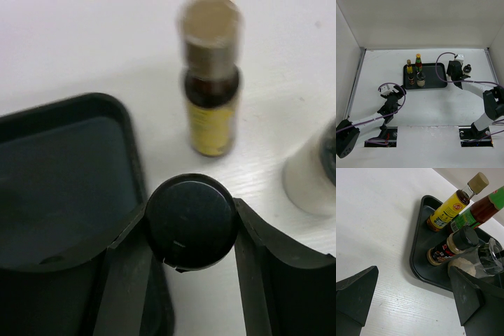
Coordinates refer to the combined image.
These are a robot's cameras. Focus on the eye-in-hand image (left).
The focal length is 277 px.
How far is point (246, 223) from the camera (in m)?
0.108
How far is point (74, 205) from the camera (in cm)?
25.8
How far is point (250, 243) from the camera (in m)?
0.094
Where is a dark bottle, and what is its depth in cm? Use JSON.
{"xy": [192, 220], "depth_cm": 12.2}
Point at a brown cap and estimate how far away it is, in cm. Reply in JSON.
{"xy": [210, 39], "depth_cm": 11.7}
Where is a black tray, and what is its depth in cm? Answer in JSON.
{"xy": [47, 175], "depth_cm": 26.6}
